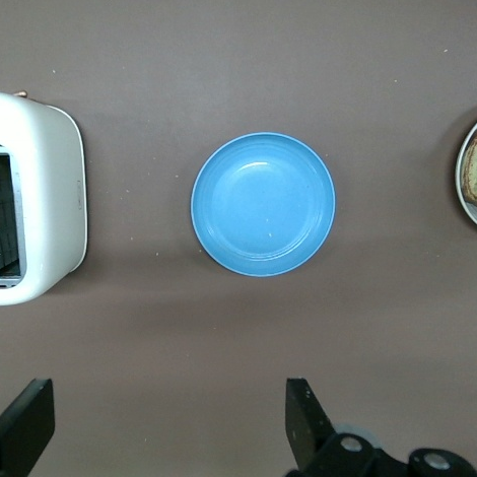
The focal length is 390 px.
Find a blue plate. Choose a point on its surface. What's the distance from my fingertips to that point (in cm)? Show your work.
Where the fingertips would meet: pixel (171, 386), depth ≈ 16.4 cm
Blue plate: pixel (263, 202), depth ≈ 55.3 cm
Forward = object depth - fingertip depth = 55.3 - 16.4 = 38.9 cm
Right of the fingertips ≈ 10.5 cm
Down from the fingertips ≈ -11.2 cm
Distance = √(forward² + right² + down²) = √(38.9² + 10.5² + (-11.2)²) = 41.8 cm
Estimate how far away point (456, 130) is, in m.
0.545
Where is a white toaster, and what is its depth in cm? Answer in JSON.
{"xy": [42, 194], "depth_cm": 40.1}
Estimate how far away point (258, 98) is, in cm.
53.3
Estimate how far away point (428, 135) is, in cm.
54.6
